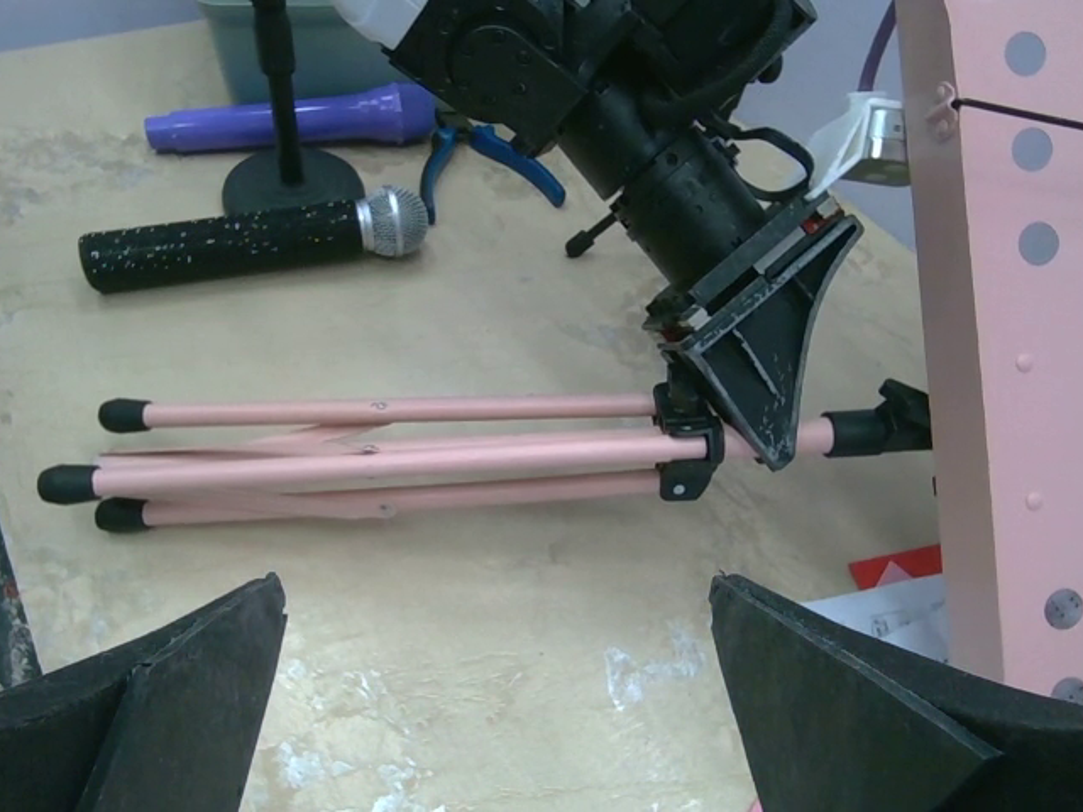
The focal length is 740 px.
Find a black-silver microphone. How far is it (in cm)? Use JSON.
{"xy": [144, 257], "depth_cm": 48.8}
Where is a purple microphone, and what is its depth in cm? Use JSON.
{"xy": [388, 114], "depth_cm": 61.3}
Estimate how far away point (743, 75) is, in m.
0.298
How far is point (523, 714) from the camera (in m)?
0.365
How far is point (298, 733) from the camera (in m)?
0.348
